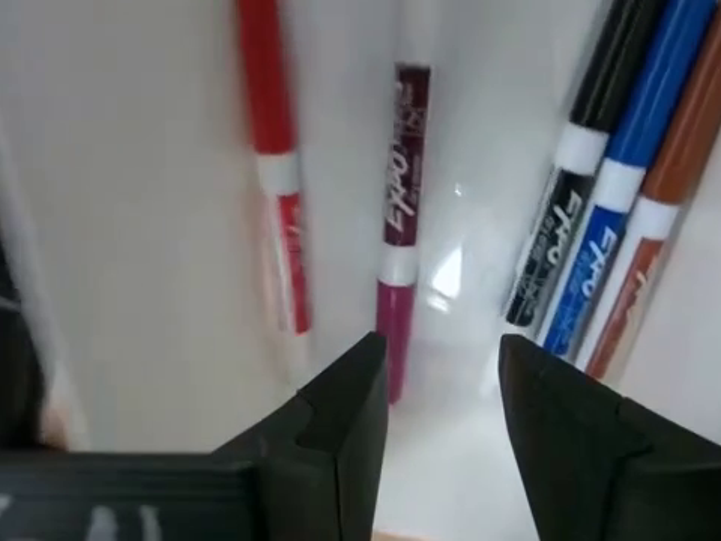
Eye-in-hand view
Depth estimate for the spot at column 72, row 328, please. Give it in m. Looks like 0.093 m.
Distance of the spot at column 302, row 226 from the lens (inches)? The spot at column 302, row 226 sits about 6.0 in away.
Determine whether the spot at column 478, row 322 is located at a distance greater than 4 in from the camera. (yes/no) yes
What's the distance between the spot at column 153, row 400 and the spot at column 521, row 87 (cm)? They're about 11.8 cm apart.
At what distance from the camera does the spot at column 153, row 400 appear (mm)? Approximately 118 mm.
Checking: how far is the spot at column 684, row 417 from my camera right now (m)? It's about 0.153 m away.
